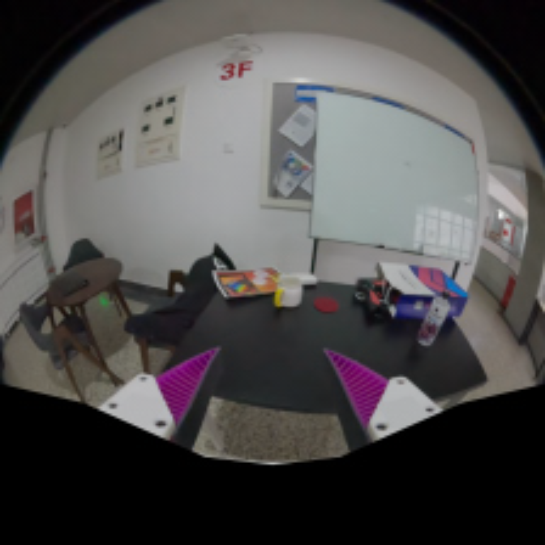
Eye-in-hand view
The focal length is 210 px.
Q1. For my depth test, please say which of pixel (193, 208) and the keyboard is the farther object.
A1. No keyboard in view, so I can't say.

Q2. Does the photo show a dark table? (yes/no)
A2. Yes.

